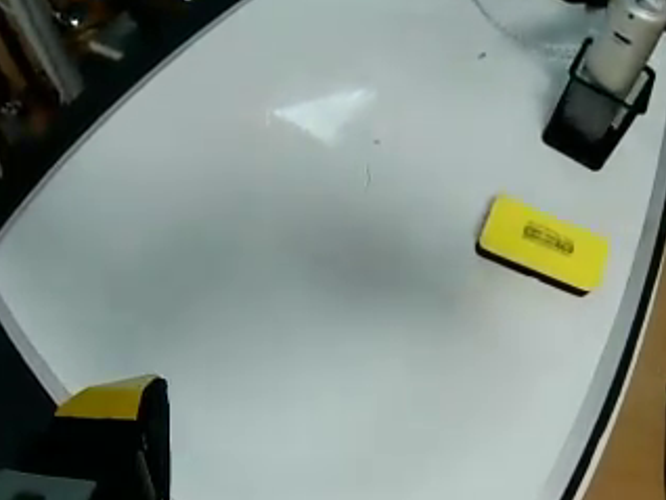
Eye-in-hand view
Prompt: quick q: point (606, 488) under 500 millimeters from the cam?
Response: no

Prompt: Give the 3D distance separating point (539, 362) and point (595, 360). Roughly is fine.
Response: 5 centimeters

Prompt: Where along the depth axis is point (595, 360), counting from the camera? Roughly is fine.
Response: 31 centimeters

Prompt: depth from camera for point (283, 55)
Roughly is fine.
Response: 48 centimeters

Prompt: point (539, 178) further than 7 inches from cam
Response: yes

